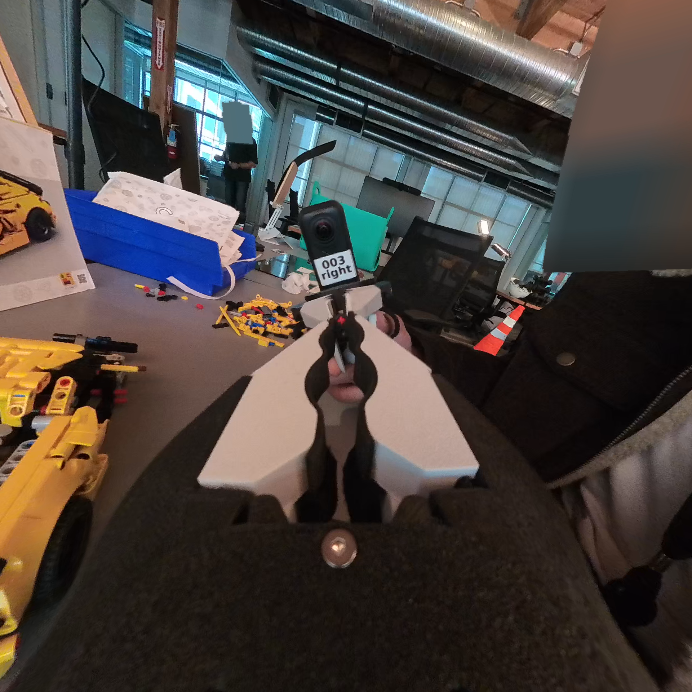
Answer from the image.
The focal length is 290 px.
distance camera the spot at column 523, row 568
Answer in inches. Approximately 1.9 inches
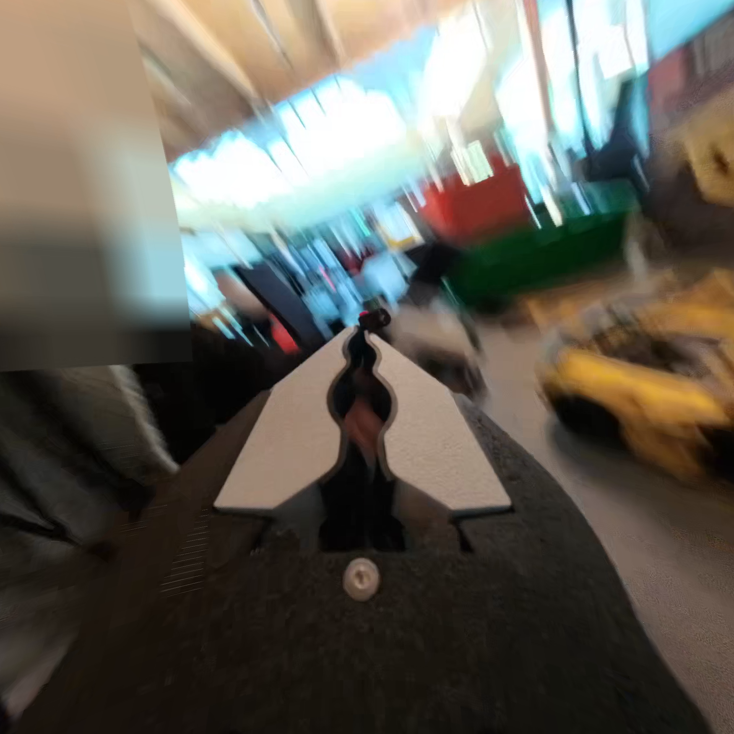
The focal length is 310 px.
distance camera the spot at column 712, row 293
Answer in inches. Approximately 12.0 inches
